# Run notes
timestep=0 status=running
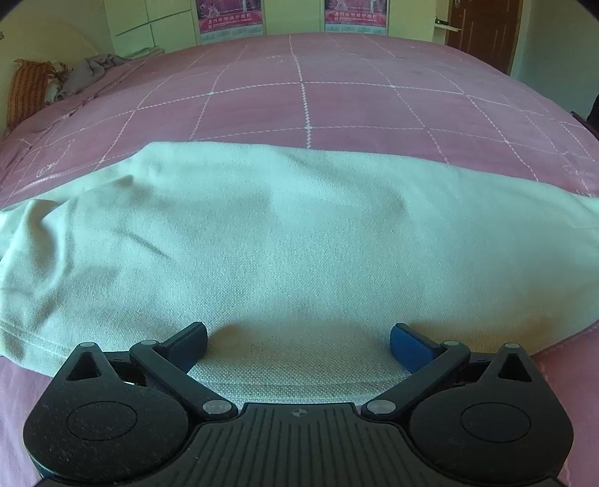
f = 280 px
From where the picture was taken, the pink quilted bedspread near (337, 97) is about 365 millimeters away.
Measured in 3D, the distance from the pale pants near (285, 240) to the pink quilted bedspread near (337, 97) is 292 millimeters.
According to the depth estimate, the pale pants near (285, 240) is 194 millimeters from the camera.
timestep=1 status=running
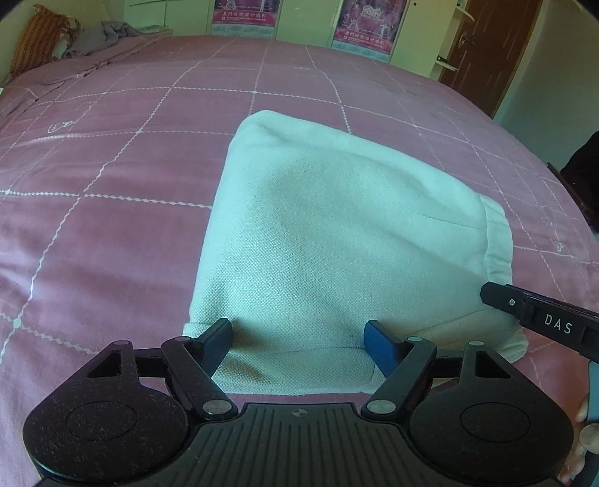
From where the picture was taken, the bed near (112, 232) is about 202 millimeters away.
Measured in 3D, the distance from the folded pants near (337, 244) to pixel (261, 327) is 68 millimeters.
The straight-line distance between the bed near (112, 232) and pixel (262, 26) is 1701 millimeters.
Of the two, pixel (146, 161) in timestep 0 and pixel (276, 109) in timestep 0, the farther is pixel (276, 109) in timestep 0.
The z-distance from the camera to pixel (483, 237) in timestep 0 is 189 millimeters.
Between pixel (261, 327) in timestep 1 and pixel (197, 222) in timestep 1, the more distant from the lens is pixel (197, 222) in timestep 1.
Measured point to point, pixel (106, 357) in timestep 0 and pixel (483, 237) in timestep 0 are 248 millimeters apart.
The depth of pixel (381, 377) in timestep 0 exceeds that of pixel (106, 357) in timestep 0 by 55 millimeters.
